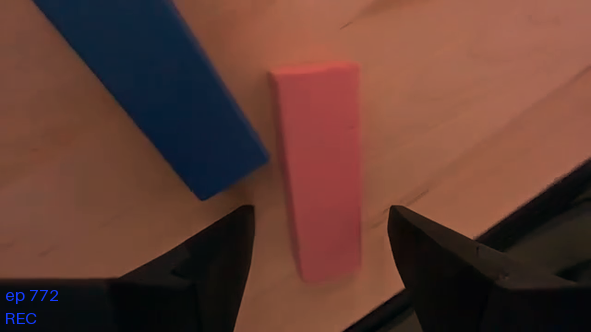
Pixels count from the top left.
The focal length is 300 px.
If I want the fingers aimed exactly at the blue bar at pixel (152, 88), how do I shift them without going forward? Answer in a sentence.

The end effector points straight at the blue bar at pixel (152, 88) after shifting 45 millimetres left and 49 millimetres up.

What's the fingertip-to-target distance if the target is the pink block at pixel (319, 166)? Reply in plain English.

Straight-line range from the fingertips to the pink block at pixel (319, 166): 24 millimetres.

